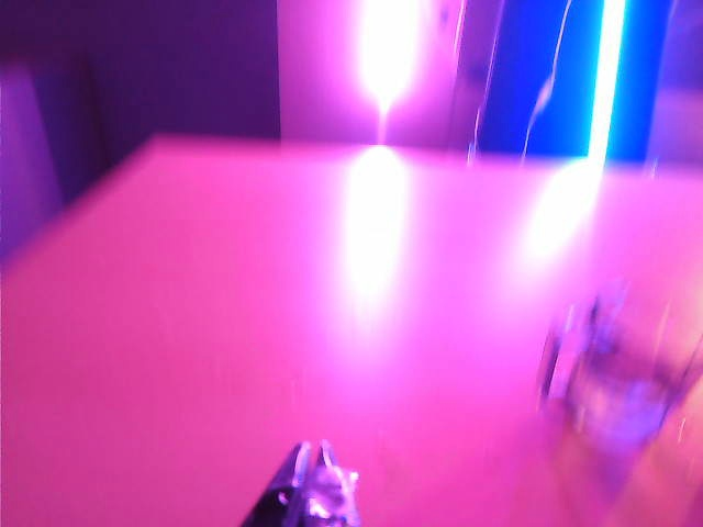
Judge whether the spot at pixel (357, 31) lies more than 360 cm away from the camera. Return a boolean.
false
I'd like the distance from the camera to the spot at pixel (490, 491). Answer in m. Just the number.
0.343
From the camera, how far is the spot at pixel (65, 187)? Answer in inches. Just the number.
59.8
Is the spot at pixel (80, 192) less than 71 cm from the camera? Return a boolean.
false
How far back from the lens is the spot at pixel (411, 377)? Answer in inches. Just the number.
17.2
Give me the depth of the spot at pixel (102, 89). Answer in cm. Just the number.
176.3
